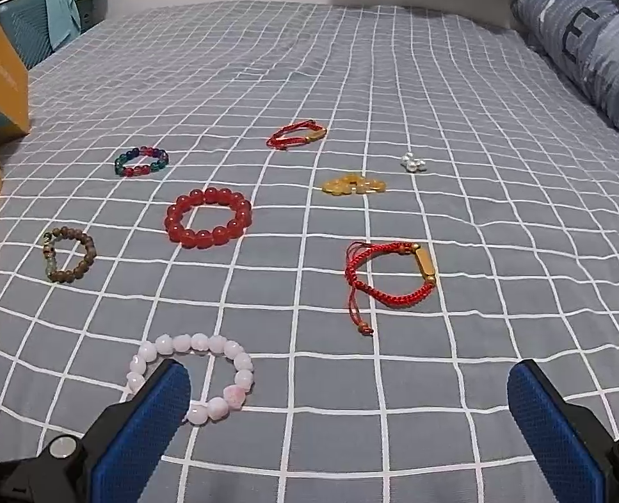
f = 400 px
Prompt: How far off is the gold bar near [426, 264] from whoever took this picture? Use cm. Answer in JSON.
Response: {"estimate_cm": 28.1}

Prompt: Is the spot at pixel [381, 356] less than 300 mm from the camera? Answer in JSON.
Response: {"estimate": true}

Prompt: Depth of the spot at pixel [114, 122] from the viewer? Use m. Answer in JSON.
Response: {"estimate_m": 0.516}

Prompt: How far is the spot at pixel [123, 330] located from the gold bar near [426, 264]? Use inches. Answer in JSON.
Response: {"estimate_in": 8.6}

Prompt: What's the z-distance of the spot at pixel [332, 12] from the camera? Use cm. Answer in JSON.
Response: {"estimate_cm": 101.7}

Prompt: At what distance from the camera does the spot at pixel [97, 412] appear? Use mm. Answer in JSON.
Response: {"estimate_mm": 194}

